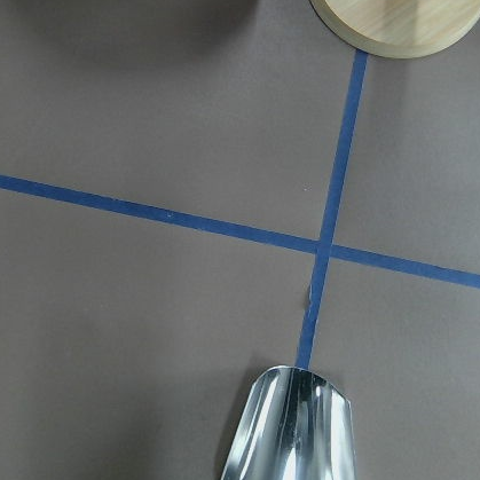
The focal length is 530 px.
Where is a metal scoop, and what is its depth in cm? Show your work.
Location: (291, 456)
Endpoints: (235, 434), (352, 434)
Apparent span = 352 − 235 = 117 px
Physical span ≈ 8.3 cm
Depth = focal length × physical span / apparent span = 530 × 8.3 / 117 = 37.6 cm
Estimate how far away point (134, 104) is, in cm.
40.6
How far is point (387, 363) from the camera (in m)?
0.392
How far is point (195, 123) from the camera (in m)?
0.406
